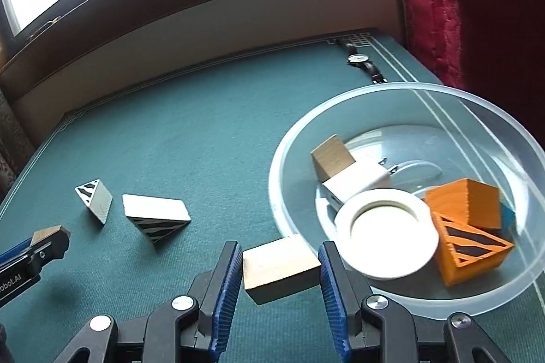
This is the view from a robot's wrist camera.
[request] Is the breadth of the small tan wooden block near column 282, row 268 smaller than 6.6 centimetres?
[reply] Yes.
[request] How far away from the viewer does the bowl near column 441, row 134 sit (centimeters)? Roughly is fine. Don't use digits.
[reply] Twenty-five centimetres.
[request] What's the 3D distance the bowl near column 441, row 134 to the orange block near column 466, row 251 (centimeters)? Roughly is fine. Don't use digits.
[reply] Fifteen centimetres.
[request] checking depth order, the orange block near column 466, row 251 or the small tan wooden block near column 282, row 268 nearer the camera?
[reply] The small tan wooden block.
